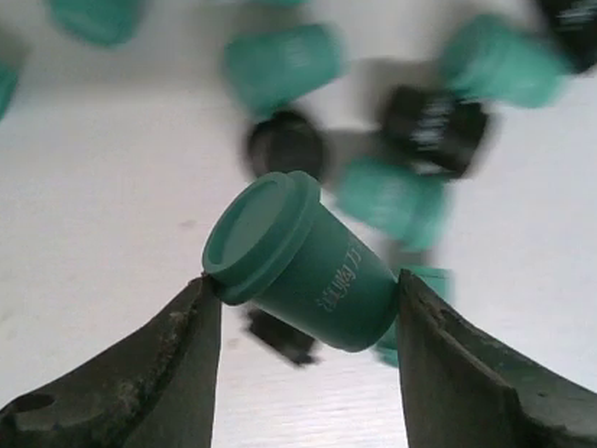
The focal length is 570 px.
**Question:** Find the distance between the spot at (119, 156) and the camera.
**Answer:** 0.238 m

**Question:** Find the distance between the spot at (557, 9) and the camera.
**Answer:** 0.231 m

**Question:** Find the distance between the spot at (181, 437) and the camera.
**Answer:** 0.093 m

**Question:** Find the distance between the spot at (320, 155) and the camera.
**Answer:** 0.210 m

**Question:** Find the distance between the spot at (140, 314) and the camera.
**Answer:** 0.251 m

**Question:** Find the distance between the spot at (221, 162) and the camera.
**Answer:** 0.243 m

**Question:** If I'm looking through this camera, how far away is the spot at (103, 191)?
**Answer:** 0.239 m

